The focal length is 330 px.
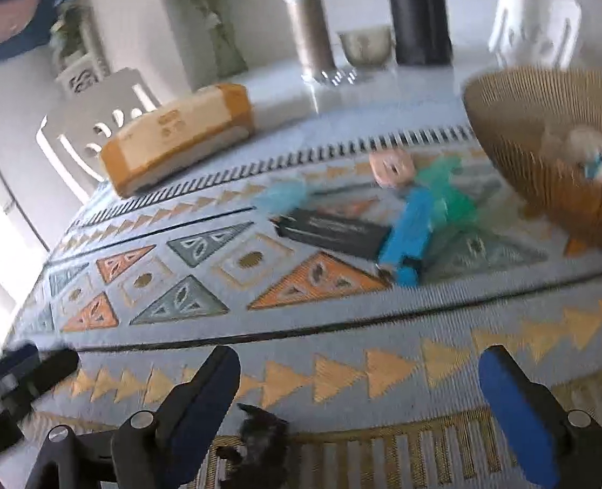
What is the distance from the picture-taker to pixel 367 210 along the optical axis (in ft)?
0.774

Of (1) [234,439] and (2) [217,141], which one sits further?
(2) [217,141]

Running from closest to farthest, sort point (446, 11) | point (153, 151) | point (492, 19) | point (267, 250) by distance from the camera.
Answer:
point (267, 250) < point (153, 151) < point (446, 11) < point (492, 19)

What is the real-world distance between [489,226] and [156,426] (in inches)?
8.28

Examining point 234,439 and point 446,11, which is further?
point 446,11

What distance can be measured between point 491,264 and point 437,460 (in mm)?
115

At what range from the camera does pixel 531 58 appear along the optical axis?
546 millimetres

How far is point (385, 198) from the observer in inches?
9.50

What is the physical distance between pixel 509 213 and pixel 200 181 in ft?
0.998

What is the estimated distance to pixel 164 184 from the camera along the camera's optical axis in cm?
38.0

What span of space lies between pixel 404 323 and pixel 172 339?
0.142 m

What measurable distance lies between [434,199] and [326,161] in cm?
14.0

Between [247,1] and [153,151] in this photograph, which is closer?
[153,151]

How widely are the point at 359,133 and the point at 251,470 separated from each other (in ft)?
1.059

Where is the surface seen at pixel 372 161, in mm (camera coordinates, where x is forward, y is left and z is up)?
(269, -59, 70)

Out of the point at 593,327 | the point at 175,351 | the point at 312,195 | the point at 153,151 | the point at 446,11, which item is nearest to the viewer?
the point at 593,327

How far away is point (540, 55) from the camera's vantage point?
0.512m

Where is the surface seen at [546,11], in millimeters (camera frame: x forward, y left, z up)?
(446, -506, 538)

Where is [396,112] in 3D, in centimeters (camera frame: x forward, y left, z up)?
(36.5, -10.9, 16.0)

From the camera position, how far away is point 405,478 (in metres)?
0.104

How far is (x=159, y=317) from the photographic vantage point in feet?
0.702

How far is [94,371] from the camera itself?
19.3cm

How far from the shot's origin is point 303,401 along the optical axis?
0.145 metres
